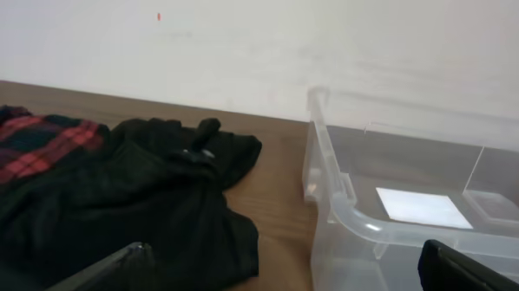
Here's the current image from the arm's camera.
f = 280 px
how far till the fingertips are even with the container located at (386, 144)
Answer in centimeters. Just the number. 32.5
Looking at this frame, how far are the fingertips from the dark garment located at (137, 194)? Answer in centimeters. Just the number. 21.6
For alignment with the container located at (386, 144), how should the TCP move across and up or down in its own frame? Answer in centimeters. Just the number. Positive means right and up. (16.4, -10.0)
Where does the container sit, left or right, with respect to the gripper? right
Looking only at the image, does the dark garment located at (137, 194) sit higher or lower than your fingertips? higher
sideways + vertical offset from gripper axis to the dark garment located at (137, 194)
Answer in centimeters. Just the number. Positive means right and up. (-13.4, -7.7)
